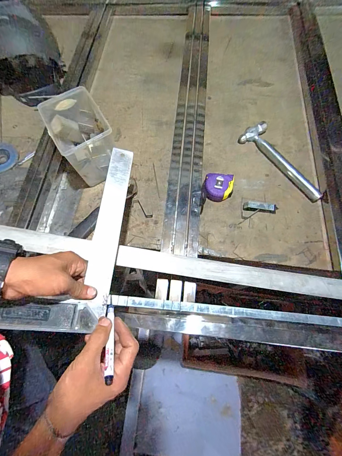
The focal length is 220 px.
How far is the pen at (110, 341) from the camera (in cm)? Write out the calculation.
Opposite edges: (111, 304), (108, 385)
Actual size across the line of sight ≈ 11.6 cm
Size in pixels = √((111 - 108)² + (385 - 304)²) = 81 px
Depth = focal length × actual size / size in pixels = 220 × 11.6 / 81 = 31.5 cm
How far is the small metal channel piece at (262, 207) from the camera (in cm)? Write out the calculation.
Opposite edges: (242, 205), (277, 208)
Actual size across the line of sight ≈ 8.8 cm
Size in pixels = √((277 - 242)² + (208 - 205)²) = 35 px
Depth = focal length × actual size / size in pixels = 220 × 8.8 / 35 = 55.3 cm
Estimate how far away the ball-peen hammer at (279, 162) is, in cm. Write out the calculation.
Opposite edges: (243, 132), (322, 196)
Actual size across the line of sight ≈ 27.2 cm
Size in pixels = √((322 - 243)² + (196 - 132)²) = 102 px
Depth = focal length × actual size / size in pixels = 220 × 27.2 / 102 = 58.7 cm
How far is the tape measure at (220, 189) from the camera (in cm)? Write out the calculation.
Opposite edges: (203, 187), (233, 187)
Actual size across the line of sight ≈ 7.8 cm
Size in pixels = 233 - 203 = 30 px
Depth = focal length × actual size / size in pixels = 220 × 7.8 / 30 = 57.2 cm
